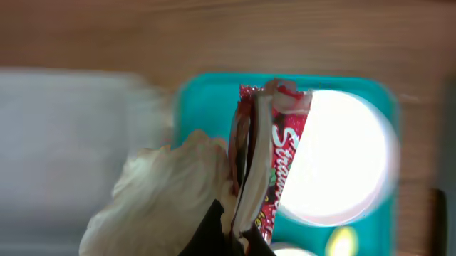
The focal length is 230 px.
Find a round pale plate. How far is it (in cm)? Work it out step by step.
Position in the image: (343, 175)
Edge pixels: (326, 225), (366, 101)
Span in the image = √((366 − 326)² + (225 − 101)²) = 130 px
Real span ≈ 18.7 cm
Depth = focal length × real span / span in the image = 230 × 18.7 / 130 = 33.1 cm
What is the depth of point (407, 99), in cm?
34.2
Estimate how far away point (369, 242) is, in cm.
33.2
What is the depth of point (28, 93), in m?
0.344
